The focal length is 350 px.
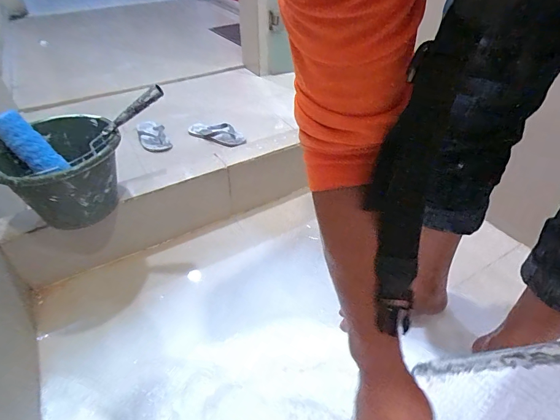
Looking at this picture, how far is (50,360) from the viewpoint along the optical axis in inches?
26.03

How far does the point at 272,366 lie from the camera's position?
0.688m

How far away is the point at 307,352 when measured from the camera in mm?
706

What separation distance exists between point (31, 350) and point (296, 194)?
76.3cm

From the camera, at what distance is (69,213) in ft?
2.293

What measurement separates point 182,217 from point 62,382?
0.420m

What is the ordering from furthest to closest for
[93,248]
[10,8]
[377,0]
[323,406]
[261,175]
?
[10,8] → [261,175] → [93,248] → [323,406] → [377,0]

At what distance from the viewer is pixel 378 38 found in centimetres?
25.9

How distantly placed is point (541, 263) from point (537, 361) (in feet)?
0.479

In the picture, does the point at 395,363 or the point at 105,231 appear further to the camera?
the point at 105,231

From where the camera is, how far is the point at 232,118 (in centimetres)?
151.3

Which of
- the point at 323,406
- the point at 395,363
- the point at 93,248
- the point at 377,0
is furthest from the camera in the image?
the point at 93,248

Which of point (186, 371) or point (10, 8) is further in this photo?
point (10, 8)

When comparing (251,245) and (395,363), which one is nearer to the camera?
(395,363)

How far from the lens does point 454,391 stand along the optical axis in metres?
0.542

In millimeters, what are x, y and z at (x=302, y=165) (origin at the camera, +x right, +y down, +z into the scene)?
(65, -132, 1048)

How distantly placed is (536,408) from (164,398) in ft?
1.842

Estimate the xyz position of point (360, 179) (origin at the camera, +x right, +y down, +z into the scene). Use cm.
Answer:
(7.6, -2.9, 33.7)

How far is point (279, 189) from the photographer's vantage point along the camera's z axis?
1028 mm

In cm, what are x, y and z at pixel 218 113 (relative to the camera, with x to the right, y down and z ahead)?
(-26.7, -41.6, 150.6)

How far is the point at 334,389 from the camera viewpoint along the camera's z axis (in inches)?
25.39

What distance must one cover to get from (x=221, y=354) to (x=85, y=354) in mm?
265

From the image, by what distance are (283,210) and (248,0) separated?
1.128m
